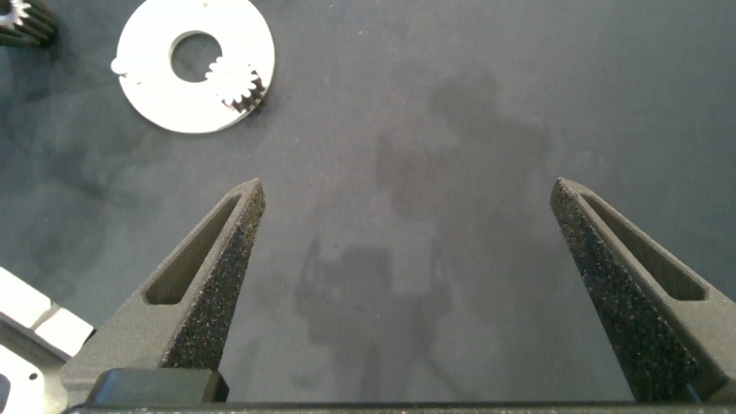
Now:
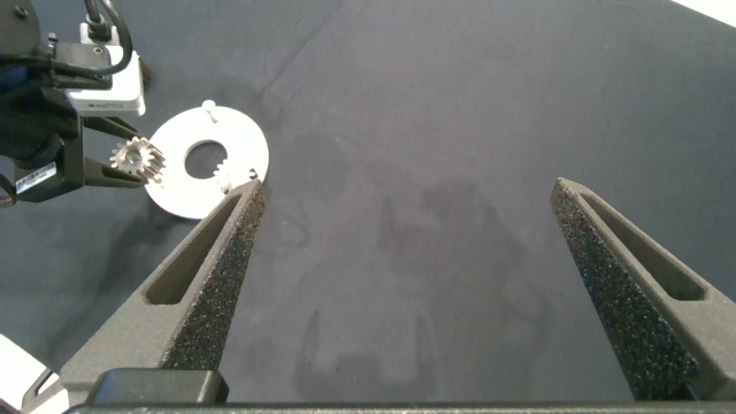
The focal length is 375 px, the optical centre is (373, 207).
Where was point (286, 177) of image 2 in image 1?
[297, 82]
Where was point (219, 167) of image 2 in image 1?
[212, 67]
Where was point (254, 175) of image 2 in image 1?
[257, 79]
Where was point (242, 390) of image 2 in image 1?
[254, 327]
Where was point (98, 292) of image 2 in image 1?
[86, 217]
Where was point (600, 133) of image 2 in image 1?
[703, 30]
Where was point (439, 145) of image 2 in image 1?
[490, 43]
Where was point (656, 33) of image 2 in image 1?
out of view
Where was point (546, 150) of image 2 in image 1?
[626, 52]
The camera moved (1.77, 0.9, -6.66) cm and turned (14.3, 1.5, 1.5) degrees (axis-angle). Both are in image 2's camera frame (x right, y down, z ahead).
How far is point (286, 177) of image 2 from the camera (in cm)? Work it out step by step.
In image 1: (297, 82)
Lens distortion: small
Corrected for the turn = (297, 82) rotated by (-14.3, -1.5, -1.5) degrees = (289, 182)
Disparity in y = 182 - 177 = 5 px, too small to triangulate
Depth by eye ≈ 42.1 cm
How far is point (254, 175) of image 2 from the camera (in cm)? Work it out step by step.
In image 1: (257, 79)
Lens distortion: small
Corrected for the turn = (257, 79) rotated by (-14.3, -1.5, -1.5) degrees = (250, 180)
Disparity in y = 180 - 175 = 5 px, too small to triangulate
Depth by eye ≈ 40.5 cm
